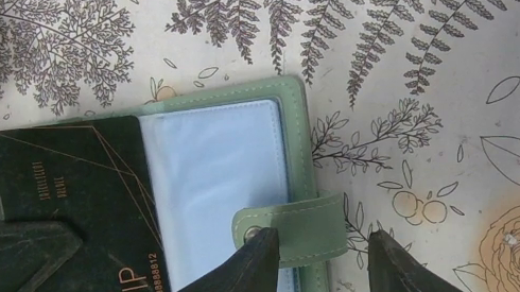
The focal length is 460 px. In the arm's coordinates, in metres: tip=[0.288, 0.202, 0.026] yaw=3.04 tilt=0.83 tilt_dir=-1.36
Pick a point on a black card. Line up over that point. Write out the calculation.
Black card: at (68, 168)
Going straight down, the gripper lands at: (331, 235)
Offset right in the image: about -0.105 m
Offset up in the image: about 0.021 m
Image right, in the arm's axes = (cos(yaw), sin(yaw)) = (cos(3.04), sin(3.04)) = (-0.995, 0.101)
Image up, in the arm's axes = (-sin(yaw), cos(yaw)) = (-0.101, -0.995)
Move = offset right * image right + offset up * image up = -0.105 * (-0.995, 0.101) + 0.021 * (-0.101, -0.995) = (0.102, -0.032) m
Goal = tip + move = (0.288, 0.202) + (0.102, -0.032) = (0.390, 0.170) m
Length of the move = sqrt(0.102^2 + (-0.032)^2) = 0.107 m
Lined up already (within 0.02 m)? 0.107 >= 0.02, so no
